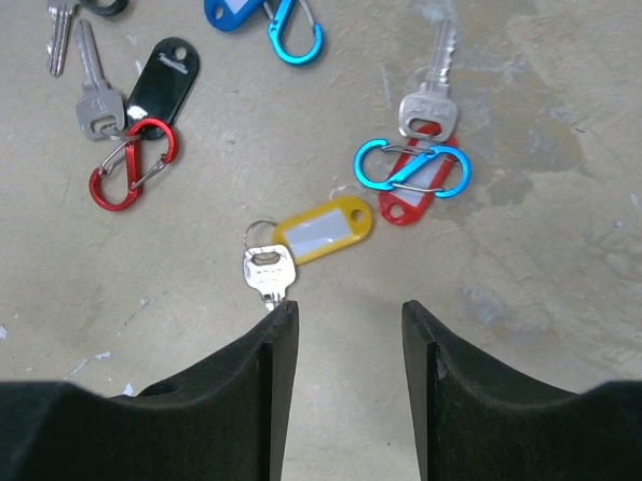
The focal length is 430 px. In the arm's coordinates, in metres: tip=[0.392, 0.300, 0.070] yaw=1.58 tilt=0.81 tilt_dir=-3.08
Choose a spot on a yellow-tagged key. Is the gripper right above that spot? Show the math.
Yellow-tagged key: pixel (339, 223)
Spot straight below the gripper: (356, 288)
Offset right in the image: about -0.008 m
Offset up in the image: about 0.030 m
Image right, in the arm's axes = (cos(yaw), sin(yaw)) = (cos(1.58), sin(1.58)) = (-0.009, 1.000)
Image up, in the arm's axes = (-sin(yaw), cos(yaw)) = (-1.000, -0.009)
Move = offset right * image right + offset up * image up = -0.008 * (-0.009, 1.000) + 0.030 * (-1.000, -0.009) = (-0.030, -0.008) m
New position = tip + move = (0.392, 0.300) + (-0.030, -0.008) = (0.362, 0.292) m
Distance to move = sqrt((-0.030)^2 + (-0.008)^2) = 0.031 m
Lined up (within 0.02 m)? 0.031 >= 0.02, so no
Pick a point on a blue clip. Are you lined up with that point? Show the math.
Blue clip: pixel (423, 155)
Spot straight below the gripper: (356, 288)
Offset right in the image: about 0.031 m
Offset up in the image: about 0.060 m
Image right, in the arm's axes = (cos(yaw), sin(yaw)) = (cos(1.58), sin(1.58)) = (-0.009, 1.000)
Image up, in the arm's axes = (-sin(yaw), cos(yaw)) = (-1.000, -0.009)
Move = offset right * image right + offset up * image up = 0.031 * (-0.009, 1.000) + 0.060 * (-1.000, -0.009) = (-0.060, 0.030) m
New position = tip + move = (0.392, 0.300) + (-0.060, 0.030) = (0.332, 0.330) m
Distance to move = sqrt((-0.060)^2 + 0.030^2) = 0.067 m
Lined up (within 0.02 m)? 0.067 >= 0.02, so no
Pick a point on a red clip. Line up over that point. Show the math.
Red clip: pixel (133, 156)
Spot straight below the gripper: (356, 288)
Offset right in the image: about -0.102 m
Offset up in the image: about 0.062 m
Image right, in the arm's axes = (cos(yaw), sin(yaw)) = (cos(1.58), sin(1.58)) = (-0.009, 1.000)
Image up, in the arm's axes = (-sin(yaw), cos(yaw)) = (-1.000, -0.009)
Move = offset right * image right + offset up * image up = -0.102 * (-0.009, 1.000) + 0.062 * (-1.000, -0.009) = (-0.061, -0.103) m
New position = tip + move = (0.392, 0.300) + (-0.061, -0.103) = (0.331, 0.197) m
Distance to move = sqrt((-0.061)^2 + (-0.103)^2) = 0.120 m
Lined up before moving (within 0.02 m)? 0.120 >= 0.02, so no
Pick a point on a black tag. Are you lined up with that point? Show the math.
Black tag: pixel (164, 85)
Spot straight below the gripper: (356, 288)
Offset right in the image: about -0.087 m
Offset up in the image: about 0.094 m
Image right, in the arm's axes = (cos(yaw), sin(yaw)) = (cos(1.58), sin(1.58)) = (-0.009, 1.000)
Image up, in the arm's axes = (-sin(yaw), cos(yaw)) = (-1.000, -0.009)
Move = offset right * image right + offset up * image up = -0.087 * (-0.009, 1.000) + 0.094 * (-1.000, -0.009) = (-0.093, -0.088) m
New position = tip + move = (0.392, 0.300) + (-0.093, -0.088) = (0.299, 0.212) m
Distance to move = sqrt((-0.093)^2 + (-0.088)^2) = 0.128 m
Lined up (within 0.02 m)? 0.128 >= 0.02, so no
